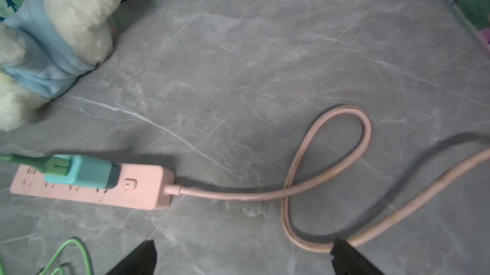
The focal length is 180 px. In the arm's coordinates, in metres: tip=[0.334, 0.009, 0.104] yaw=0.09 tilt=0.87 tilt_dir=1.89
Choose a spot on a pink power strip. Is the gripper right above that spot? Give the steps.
Pink power strip: pixel (137, 192)
Spot straight below the gripper: (263, 238)
Offset right in the picture ~ -0.128 m
Offset up in the picture ~ 0.040 m
Picture right, in the arm's axes = (cos(yaw), sin(yaw)) = (cos(0.09), sin(0.09)) = (0.996, 0.090)
Picture up, in the arm's axes = (-sin(yaw), cos(yaw)) = (-0.090, 0.996)
Move = offset right * picture right + offset up * picture up = -0.128 * (0.996, 0.090) + 0.040 * (-0.090, 0.996) = (-0.131, 0.028) m
Goal = tip + move = (0.334, 0.009) + (-0.131, 0.028) = (0.203, 0.037) m
Length of the move = sqrt((-0.131)**2 + 0.028**2) = 0.134 m
Lined up (within 0.02 m)? 0.134 >= 0.02, so no
